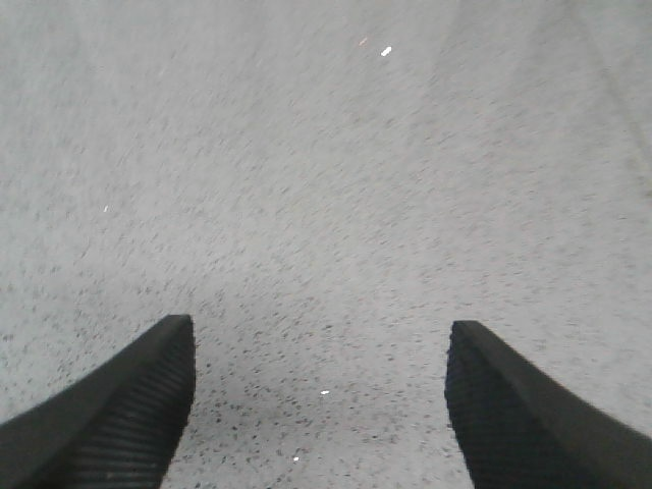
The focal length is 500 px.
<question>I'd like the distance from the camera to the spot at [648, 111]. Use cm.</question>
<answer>About 51.3 centimetres.</answer>
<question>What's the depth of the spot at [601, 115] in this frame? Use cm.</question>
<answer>I'd say 50.1 centimetres.</answer>
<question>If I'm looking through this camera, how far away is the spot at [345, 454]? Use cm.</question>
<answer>Around 28.9 centimetres.</answer>
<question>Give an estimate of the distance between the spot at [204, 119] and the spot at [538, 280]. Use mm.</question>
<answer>The distance is about 303 millimetres.</answer>
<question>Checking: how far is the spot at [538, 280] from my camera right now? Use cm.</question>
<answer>I'd estimate 37.5 centimetres.</answer>
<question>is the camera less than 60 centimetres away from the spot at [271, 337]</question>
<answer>yes</answer>
